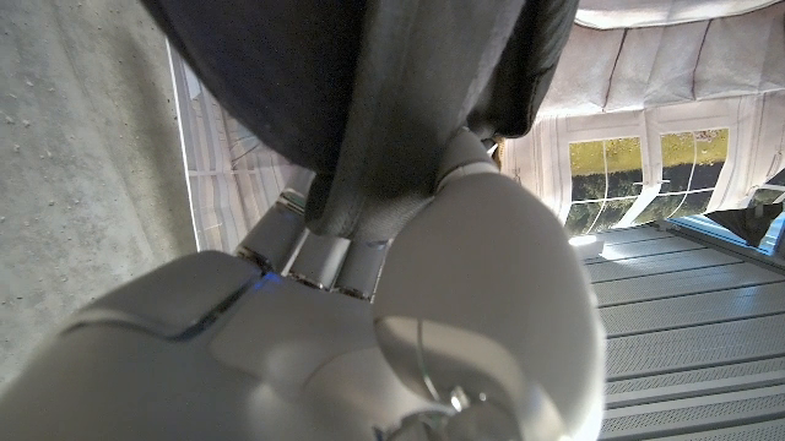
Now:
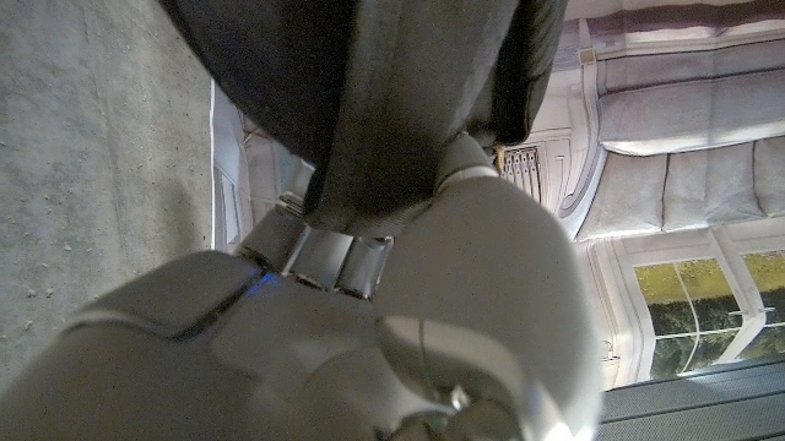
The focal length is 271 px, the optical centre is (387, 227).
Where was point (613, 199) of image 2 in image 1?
[565, 75]
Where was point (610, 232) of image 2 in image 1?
[556, 109]
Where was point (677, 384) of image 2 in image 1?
[604, 264]
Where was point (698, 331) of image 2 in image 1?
[605, 198]
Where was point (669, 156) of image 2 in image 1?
[626, 31]
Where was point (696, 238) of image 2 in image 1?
[629, 118]
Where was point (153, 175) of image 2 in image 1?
[97, 19]
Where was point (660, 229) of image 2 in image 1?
[601, 109]
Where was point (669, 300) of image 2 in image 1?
[590, 172]
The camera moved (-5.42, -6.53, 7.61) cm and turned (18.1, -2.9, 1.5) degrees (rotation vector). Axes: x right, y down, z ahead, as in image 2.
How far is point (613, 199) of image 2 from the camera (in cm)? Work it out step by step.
In image 1: (565, 75)
Lens distortion: small, but non-square pixels can throw off triangulation
Depth by eye ≈ 54.8 cm
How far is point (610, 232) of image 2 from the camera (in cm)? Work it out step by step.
In image 1: (556, 109)
Lens distortion: small, but non-square pixels can throw off triangulation
Depth by eye ≈ 56.9 cm
